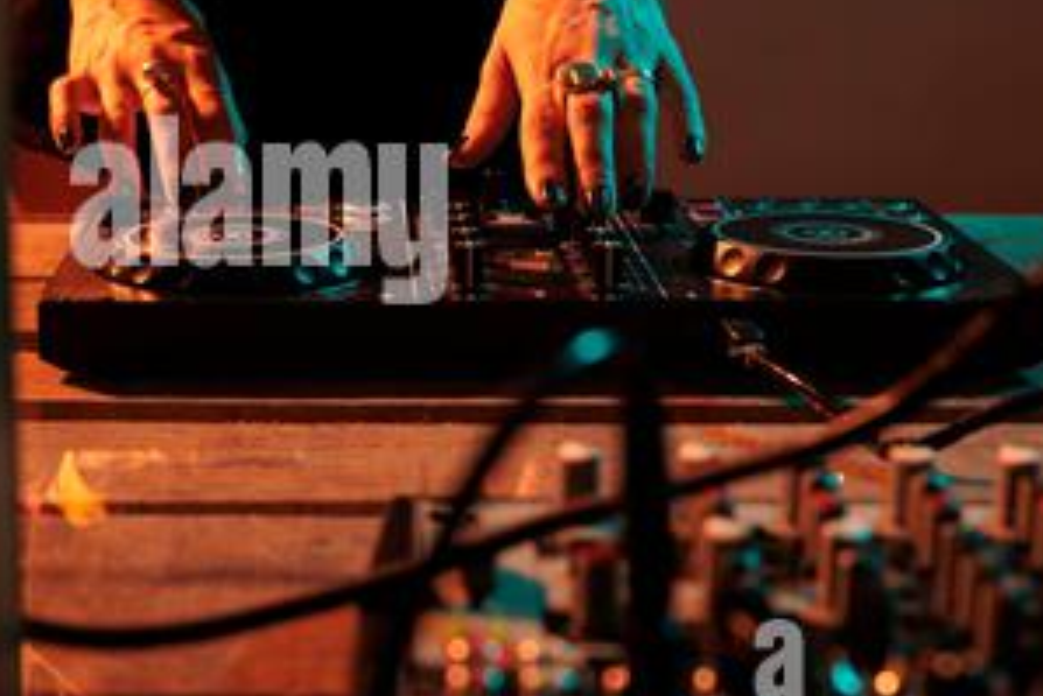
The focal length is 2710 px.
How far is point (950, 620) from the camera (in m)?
0.817
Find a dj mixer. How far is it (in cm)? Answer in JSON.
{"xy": [544, 292], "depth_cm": 115.4}
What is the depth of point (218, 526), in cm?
98.3
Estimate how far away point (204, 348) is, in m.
1.154
